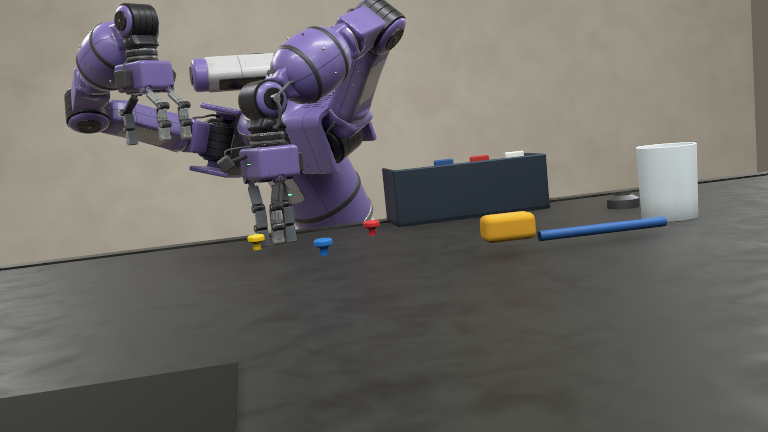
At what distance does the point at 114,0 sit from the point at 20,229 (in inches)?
65.94

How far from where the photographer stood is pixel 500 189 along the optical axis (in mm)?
1571

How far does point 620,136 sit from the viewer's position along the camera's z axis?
5707mm

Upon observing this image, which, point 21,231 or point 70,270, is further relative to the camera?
point 21,231

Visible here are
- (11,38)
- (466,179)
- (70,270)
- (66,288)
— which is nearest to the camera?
(66,288)

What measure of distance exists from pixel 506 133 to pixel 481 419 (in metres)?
5.141

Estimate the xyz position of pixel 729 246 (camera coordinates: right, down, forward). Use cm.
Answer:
(48.1, 4.2, 101.9)

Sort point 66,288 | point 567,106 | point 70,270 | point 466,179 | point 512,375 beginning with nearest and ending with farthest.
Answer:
point 512,375 → point 66,288 → point 70,270 → point 466,179 → point 567,106

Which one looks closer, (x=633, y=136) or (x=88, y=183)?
(x=88, y=183)

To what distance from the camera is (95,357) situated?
782mm

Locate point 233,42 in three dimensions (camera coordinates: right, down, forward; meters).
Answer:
(-1.048, -1.209, 5.099)

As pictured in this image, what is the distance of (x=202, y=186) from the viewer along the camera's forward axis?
16.926ft

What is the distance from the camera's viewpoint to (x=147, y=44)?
1.476m

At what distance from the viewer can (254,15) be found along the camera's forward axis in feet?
16.753

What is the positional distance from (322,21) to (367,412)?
490.5cm

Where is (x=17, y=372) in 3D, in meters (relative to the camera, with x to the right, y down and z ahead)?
(-0.378, 0.162, 0.756)

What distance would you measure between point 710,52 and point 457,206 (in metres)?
5.026

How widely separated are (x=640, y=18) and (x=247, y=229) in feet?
11.125

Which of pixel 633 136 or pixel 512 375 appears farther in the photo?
pixel 633 136

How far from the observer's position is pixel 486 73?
5.457 m

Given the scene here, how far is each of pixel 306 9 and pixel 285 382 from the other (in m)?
4.823

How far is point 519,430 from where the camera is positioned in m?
0.498

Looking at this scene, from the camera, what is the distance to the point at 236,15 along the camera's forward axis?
5.084 meters
